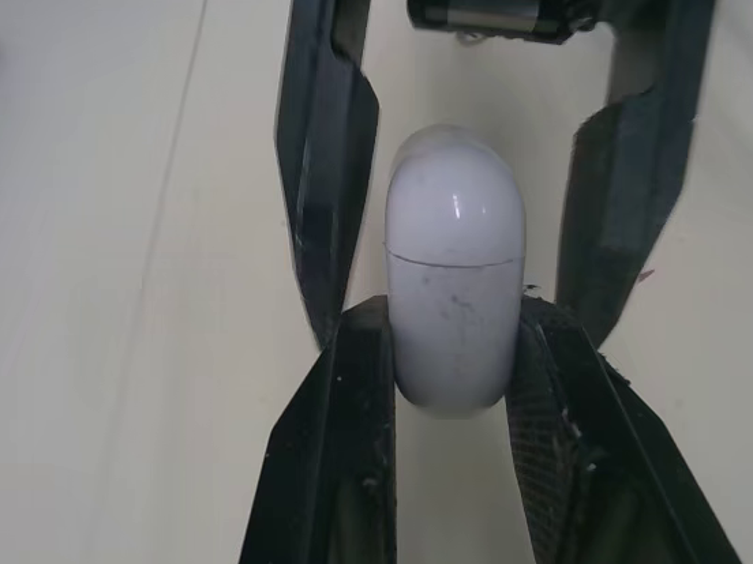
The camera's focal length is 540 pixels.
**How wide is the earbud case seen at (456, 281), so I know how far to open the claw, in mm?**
20 mm

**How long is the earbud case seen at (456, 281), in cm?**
4.6 cm

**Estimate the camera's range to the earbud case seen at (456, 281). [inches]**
2.9 in

